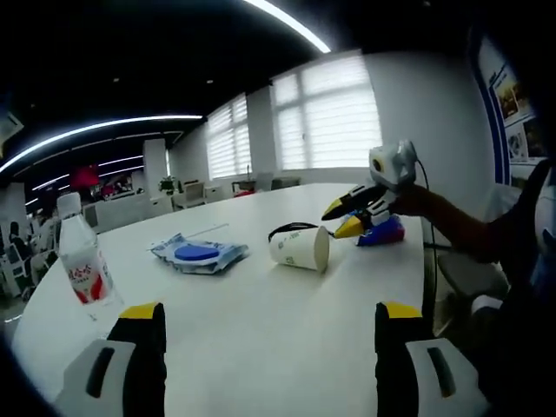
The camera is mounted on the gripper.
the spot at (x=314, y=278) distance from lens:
26.3 cm.
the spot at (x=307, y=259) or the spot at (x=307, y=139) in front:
The spot at (x=307, y=259).
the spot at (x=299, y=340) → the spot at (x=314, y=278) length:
11.9 cm.
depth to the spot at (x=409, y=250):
29.4 cm.
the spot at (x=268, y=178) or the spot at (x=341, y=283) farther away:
The spot at (x=268, y=178).
